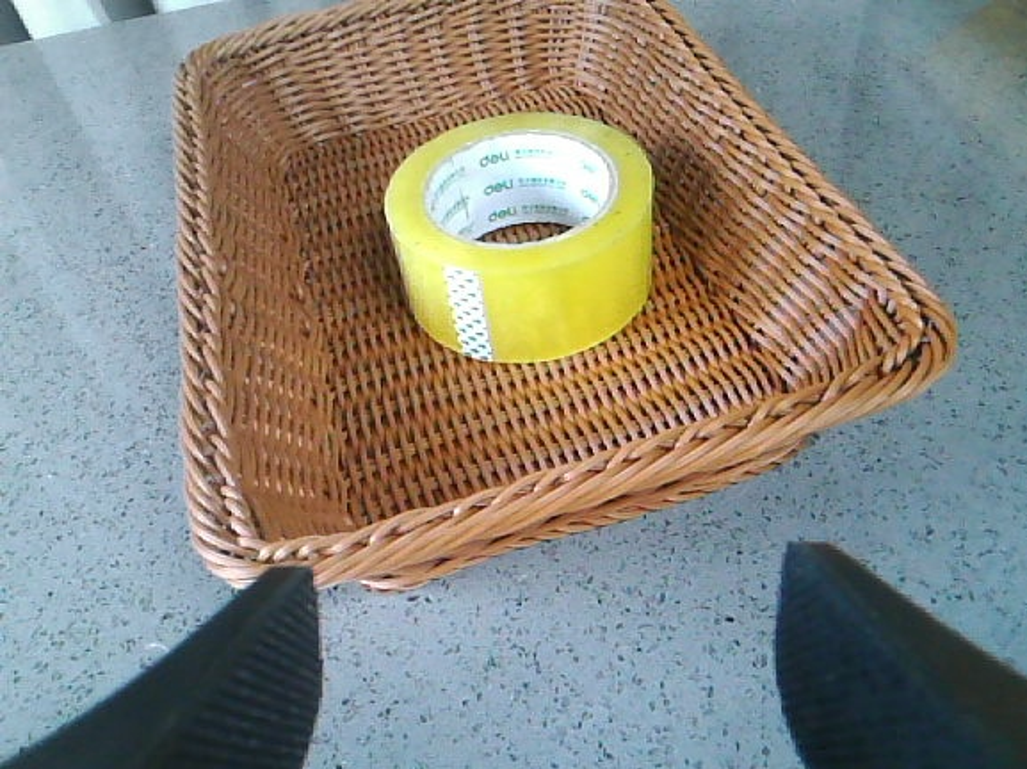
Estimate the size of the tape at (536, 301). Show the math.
True size ≈ 10.1 cm
Opposite edges: (392, 236), (650, 236)
Apparent size = 650 − 392 = 258 px
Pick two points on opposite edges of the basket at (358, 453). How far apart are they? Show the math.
True size ≈ 25.6 cm
Opposite edges: (180, 299), (922, 281)
Apparent size = √((922 − 180)² + (299 − 281)²) = 742 px
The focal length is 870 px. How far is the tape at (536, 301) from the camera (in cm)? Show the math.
Distance from the camera = focal length × true size ÷ apparent size = 870 × 10.1 ÷ 258 = 34.1 cm
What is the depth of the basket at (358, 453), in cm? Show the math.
Distance from the camera = focal length × true size ÷ apparent size = 870 × 25.6 ÷ 742 = 30.0 cm
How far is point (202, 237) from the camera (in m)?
0.34
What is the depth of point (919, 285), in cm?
28.8
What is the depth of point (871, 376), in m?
0.27
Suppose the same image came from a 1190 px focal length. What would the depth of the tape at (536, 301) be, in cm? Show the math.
Distance from the camera = focal length × true size ÷ apparent size = 1190 × 10.1 ÷ 258 = 46.6 cm
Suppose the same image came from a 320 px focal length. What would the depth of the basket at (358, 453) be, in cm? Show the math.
Distance from the camera = focal length × true size ÷ apparent size = 320 × 25.6 ÷ 742 = 11.0 cm
